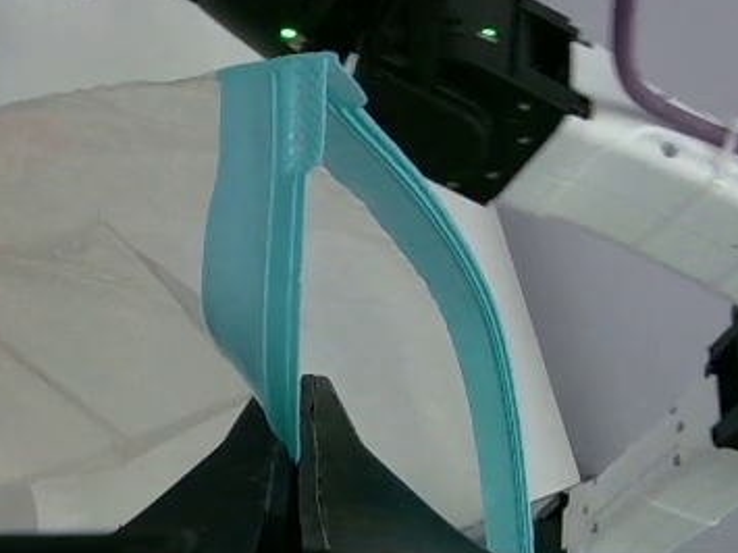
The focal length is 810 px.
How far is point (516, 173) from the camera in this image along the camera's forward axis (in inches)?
12.76

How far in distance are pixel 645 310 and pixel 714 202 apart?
2.044 ft

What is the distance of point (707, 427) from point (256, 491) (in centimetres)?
41.3

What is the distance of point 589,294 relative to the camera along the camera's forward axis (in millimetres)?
966

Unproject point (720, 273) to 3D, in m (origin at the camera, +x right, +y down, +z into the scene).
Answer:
(0.148, -0.001, 0.358)

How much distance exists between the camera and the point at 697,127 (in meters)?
0.34

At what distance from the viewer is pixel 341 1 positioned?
0.938 feet

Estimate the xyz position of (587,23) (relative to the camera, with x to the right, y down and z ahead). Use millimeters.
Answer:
(252, -294, 977)

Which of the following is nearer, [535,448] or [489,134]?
[489,134]

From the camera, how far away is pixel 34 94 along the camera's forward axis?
52.8 centimetres

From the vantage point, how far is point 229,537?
76 millimetres

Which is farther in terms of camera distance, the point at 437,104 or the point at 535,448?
the point at 535,448

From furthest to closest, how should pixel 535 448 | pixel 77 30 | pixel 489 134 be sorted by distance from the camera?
pixel 535 448 > pixel 77 30 > pixel 489 134

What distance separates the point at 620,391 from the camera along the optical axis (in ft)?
3.10

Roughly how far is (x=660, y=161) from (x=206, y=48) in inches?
18.10

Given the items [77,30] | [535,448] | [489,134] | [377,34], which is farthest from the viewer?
[535,448]

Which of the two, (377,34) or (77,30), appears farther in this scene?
(77,30)

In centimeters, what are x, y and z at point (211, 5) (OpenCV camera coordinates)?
(-5.9, -10.0, 29.8)

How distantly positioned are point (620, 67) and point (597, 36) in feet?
2.22

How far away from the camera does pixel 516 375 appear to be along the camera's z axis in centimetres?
89.4

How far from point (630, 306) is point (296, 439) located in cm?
88.2

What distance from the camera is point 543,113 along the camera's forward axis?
0.30 meters

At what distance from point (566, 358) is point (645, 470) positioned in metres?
0.48
